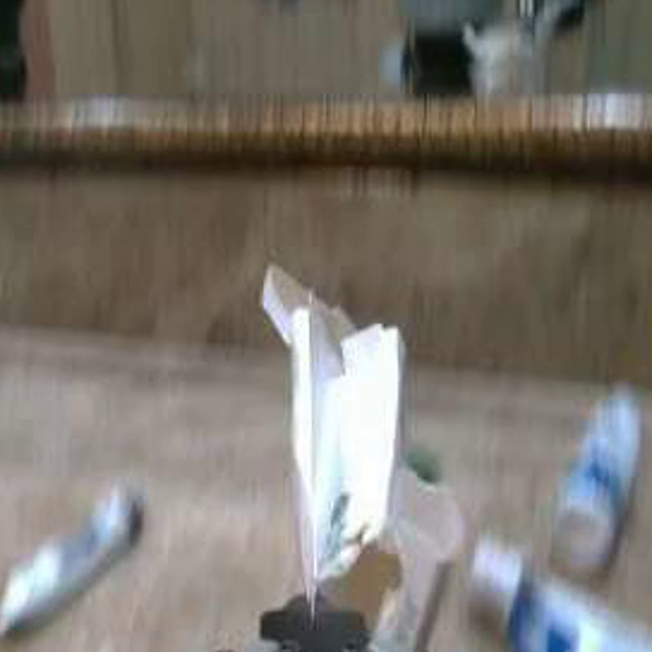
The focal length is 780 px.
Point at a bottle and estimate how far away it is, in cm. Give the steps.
Location: (595, 492)
Edge pixels: (568, 473), (631, 489)
Apparent size = √((631 - 568)² + (489 - 473)²) = 65 px
True size ≈ 3.9 cm
Distance = focal length · true size / apparent size = 780 · 3.9 / 65 = 46.8 cm
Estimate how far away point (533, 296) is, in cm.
62.2
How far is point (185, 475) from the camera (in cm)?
59.6
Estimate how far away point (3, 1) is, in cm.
170.0
